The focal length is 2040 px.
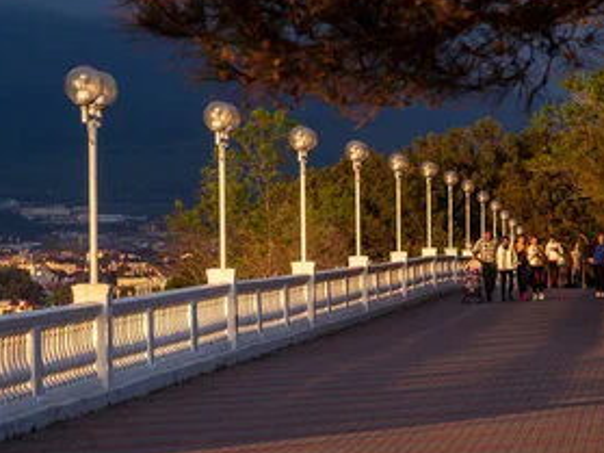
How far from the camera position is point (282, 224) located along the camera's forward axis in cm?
7226

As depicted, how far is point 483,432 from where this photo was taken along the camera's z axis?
19.2 metres

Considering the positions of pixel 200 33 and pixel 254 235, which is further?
pixel 254 235

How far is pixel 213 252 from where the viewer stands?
72.0 meters

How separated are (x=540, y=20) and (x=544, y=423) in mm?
11851

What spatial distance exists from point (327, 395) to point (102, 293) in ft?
9.84

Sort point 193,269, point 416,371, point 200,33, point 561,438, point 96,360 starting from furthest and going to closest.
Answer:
point 193,269 > point 416,371 > point 96,360 > point 561,438 > point 200,33

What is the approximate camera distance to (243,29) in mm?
7985

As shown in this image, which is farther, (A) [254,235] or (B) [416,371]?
(A) [254,235]

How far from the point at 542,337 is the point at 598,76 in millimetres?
33913

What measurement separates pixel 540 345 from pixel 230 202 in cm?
4051

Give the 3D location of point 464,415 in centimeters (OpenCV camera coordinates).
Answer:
(167, 194, 2107)

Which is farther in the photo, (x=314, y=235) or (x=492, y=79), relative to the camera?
(x=314, y=235)

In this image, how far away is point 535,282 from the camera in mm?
55656

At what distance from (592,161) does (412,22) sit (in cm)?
5166

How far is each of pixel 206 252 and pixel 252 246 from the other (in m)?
2.45

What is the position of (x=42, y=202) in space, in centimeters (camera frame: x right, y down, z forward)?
(-754, -69, 5885)

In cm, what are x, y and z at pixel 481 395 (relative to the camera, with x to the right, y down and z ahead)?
(205, 193, 2340)

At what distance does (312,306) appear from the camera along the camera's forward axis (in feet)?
123

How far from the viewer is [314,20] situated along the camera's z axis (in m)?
8.09

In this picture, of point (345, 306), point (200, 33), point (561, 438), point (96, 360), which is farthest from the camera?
point (345, 306)

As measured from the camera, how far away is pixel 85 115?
23.1 metres

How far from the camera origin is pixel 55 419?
2017cm
